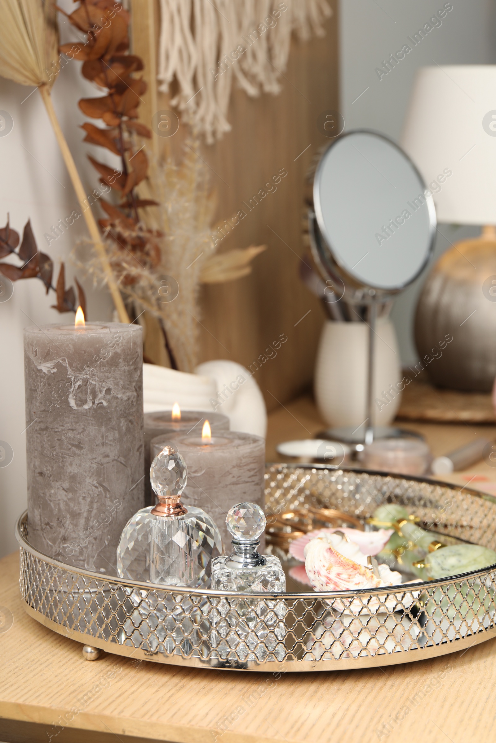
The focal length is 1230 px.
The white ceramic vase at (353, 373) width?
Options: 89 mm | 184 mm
89 mm
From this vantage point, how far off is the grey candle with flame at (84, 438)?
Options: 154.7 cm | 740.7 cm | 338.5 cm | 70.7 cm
70.7 cm
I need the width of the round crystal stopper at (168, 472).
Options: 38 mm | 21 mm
21 mm
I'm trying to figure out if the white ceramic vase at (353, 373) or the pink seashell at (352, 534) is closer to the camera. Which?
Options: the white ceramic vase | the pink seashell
the pink seashell
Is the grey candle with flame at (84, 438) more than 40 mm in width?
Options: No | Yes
Yes
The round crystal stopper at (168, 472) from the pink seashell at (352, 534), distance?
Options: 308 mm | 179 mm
179 mm
